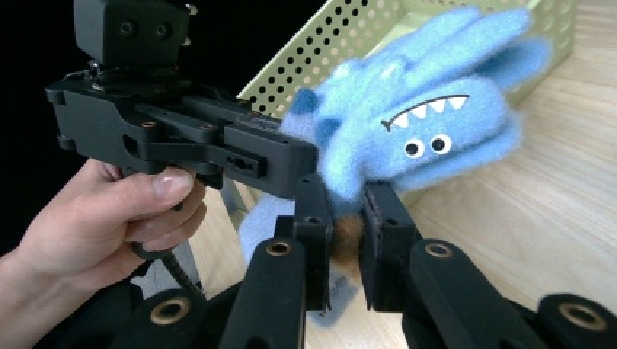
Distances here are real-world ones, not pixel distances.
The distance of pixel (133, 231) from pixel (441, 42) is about 0.179 meters.
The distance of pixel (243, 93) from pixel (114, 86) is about 0.206 meters.
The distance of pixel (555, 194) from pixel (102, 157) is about 0.266 meters.
